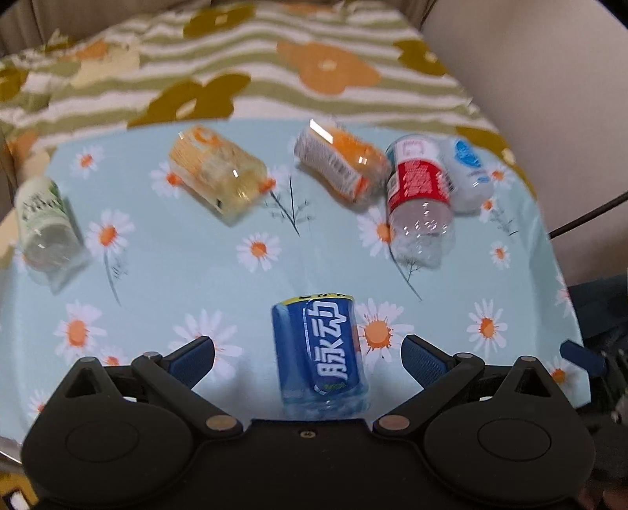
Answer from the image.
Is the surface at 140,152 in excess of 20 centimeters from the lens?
Yes
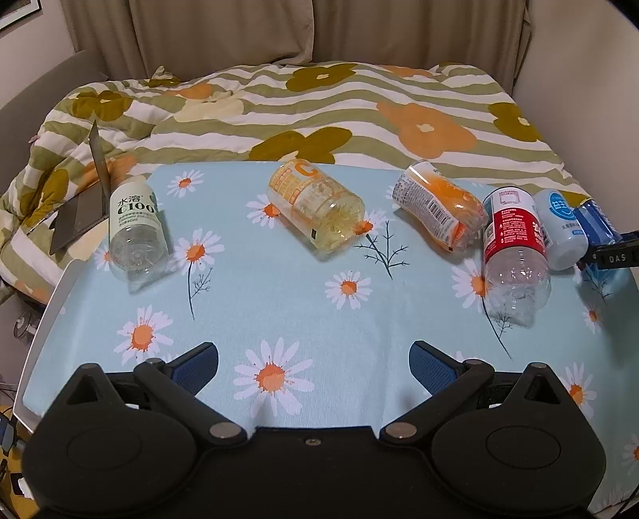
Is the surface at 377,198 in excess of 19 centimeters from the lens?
Yes
